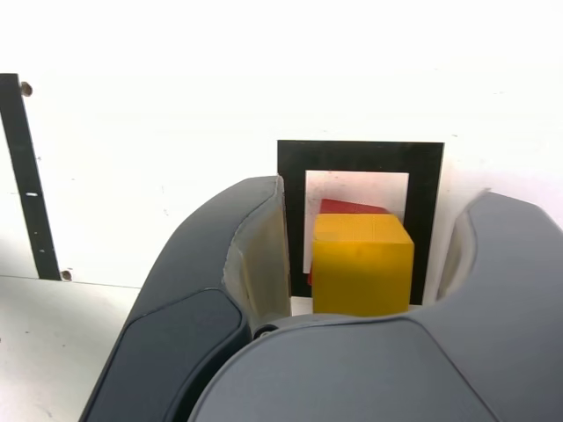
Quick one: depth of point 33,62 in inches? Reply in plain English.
The scene depth at point 33,62 is 8.6 inches.
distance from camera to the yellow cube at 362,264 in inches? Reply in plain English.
The yellow cube at 362,264 is at a depth of 5.7 inches.
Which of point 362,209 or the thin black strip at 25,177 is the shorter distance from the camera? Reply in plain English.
Of point 362,209 and the thin black strip at 25,177, the one in front from the camera's view is point 362,209.
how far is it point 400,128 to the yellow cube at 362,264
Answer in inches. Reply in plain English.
The distance of point 400,128 from the yellow cube at 362,264 is about 3.8 inches.
